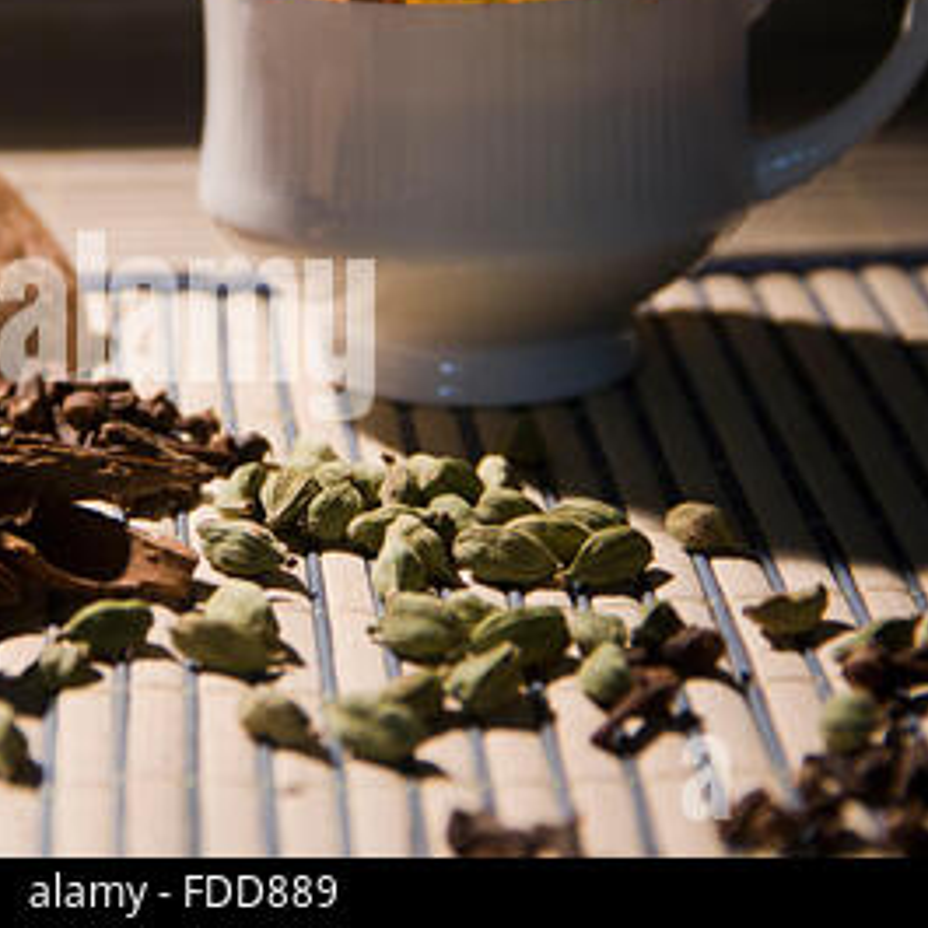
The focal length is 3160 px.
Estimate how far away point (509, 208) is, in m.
0.422
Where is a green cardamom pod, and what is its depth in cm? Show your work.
Position in the image: (222, 646)
Edges: (169, 632), (271, 663)
Apparent span = sqrt((271 - 169)^2 + (663 - 632)^2) = 107 px
Real span: about 1.3 cm
Distance from the camera = focal length * real span / apparent span = 3160 * 1.3 / 107 = 38.4 cm
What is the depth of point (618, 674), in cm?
36.8
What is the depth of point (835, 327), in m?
0.467
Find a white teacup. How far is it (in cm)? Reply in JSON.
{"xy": [509, 75], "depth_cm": 41.7}
